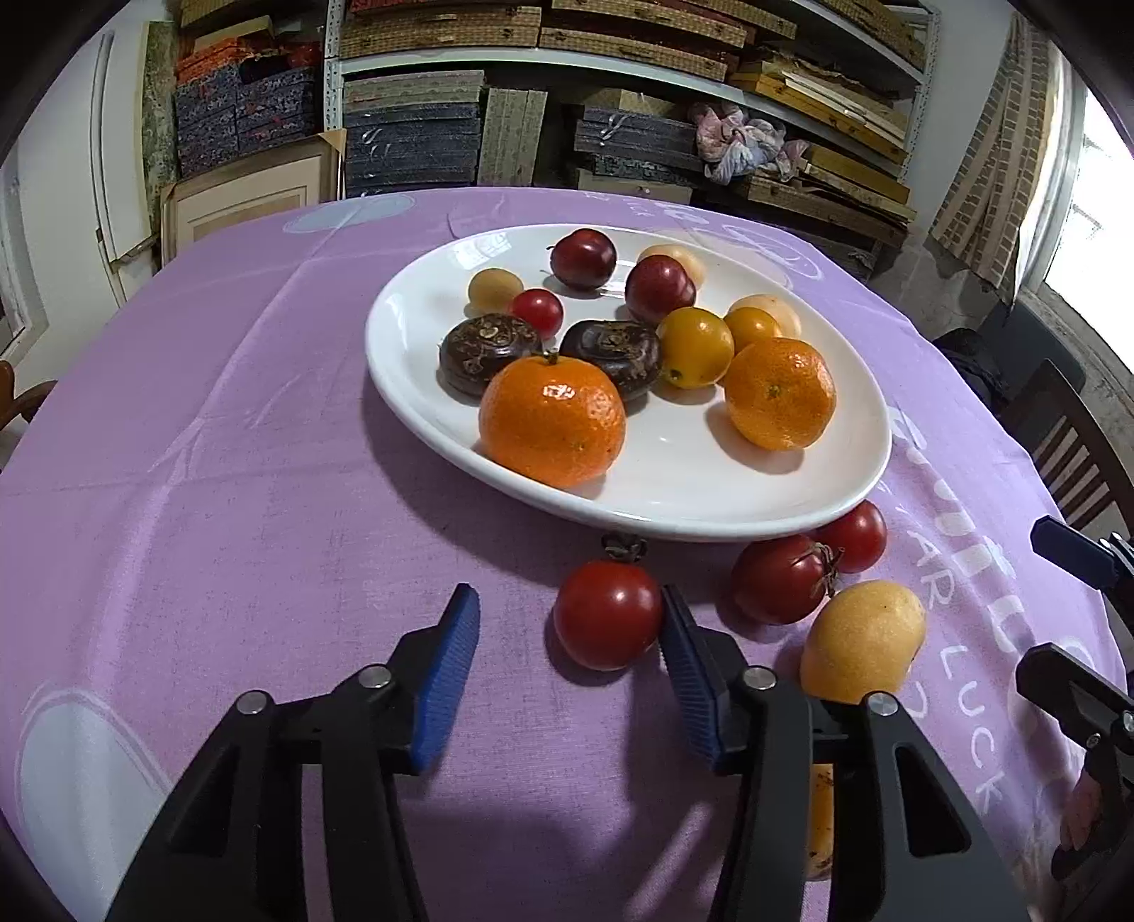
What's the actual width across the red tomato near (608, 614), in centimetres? 2.9 centimetres
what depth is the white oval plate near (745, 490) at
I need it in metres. 0.163 metres
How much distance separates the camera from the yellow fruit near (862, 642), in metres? 0.091 metres
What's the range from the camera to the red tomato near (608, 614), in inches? 4.1 inches
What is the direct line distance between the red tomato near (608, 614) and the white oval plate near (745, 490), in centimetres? 8.8 centimetres
